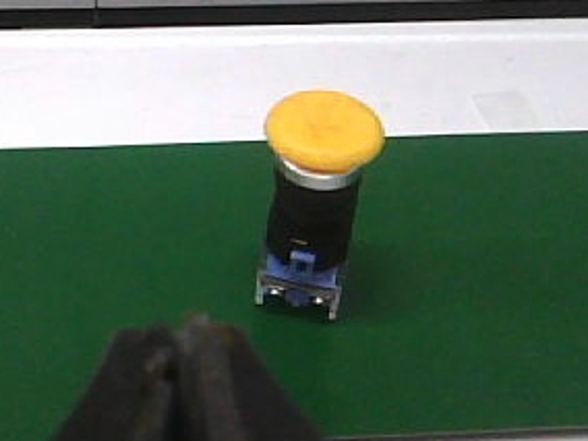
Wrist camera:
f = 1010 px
Prompt: From the camera, how far is pixel [562, 21]? No need to be exact.
Response: 0.66 m

Prompt: What is the distance between the camera and pixel [500, 168]? No need to be exact.
Response: 0.44 m

Prompt: Measure the straight-line distance from pixel [497, 330] to pixel [5, 46]. No need to be exact.
Response: 0.35 m

Prompt: In this picture, how far from the camera is pixel [110, 201]? No need to be exact.
Response: 0.40 m

Prompt: depth of pixel [199, 214]
No need to be exact.
Response: 0.40 m

